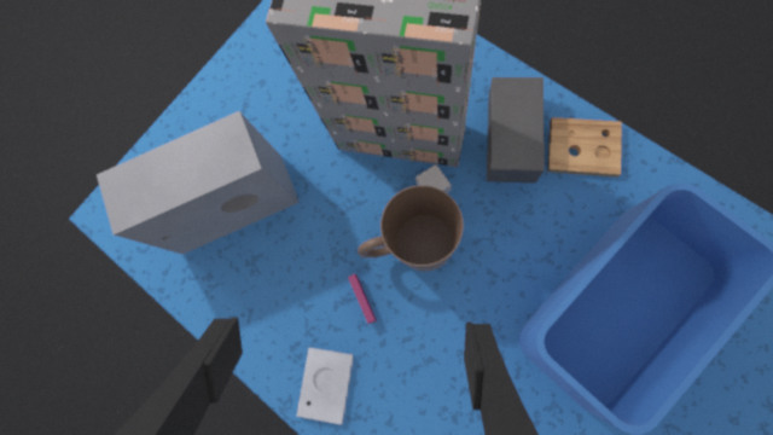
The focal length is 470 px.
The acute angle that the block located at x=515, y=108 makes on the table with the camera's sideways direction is 86 deg.
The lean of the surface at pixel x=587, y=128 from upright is 90 deg.
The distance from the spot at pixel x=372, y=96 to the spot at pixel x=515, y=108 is 0.185 metres.
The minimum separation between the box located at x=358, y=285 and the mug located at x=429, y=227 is 0.028 metres.
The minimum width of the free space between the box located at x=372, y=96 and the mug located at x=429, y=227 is 0.056 metres.
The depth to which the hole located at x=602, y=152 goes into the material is 0.005 metres.
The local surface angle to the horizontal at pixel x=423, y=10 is 0 deg.
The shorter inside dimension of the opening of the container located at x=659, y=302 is 0.105 metres.
